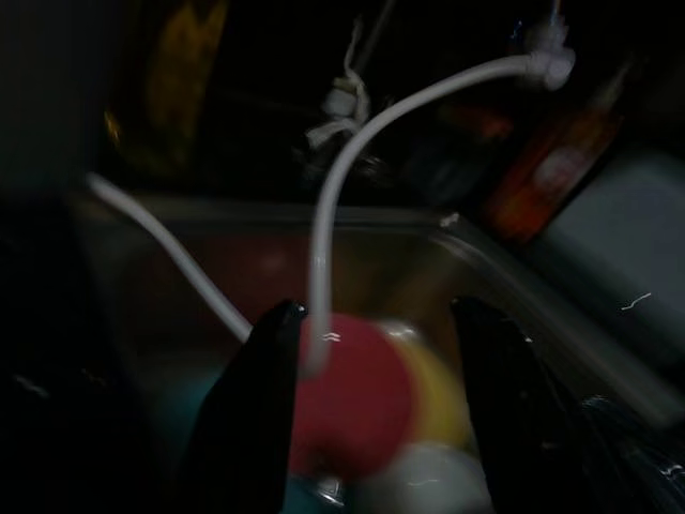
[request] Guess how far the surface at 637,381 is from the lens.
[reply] 52.2 cm
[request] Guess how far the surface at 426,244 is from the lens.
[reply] 63.4 cm
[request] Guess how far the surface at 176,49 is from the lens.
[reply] 32.2 cm
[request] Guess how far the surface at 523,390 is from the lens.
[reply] 7.4 cm
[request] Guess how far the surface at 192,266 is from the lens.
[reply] 37.3 cm
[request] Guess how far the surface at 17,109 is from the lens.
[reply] 24.1 cm
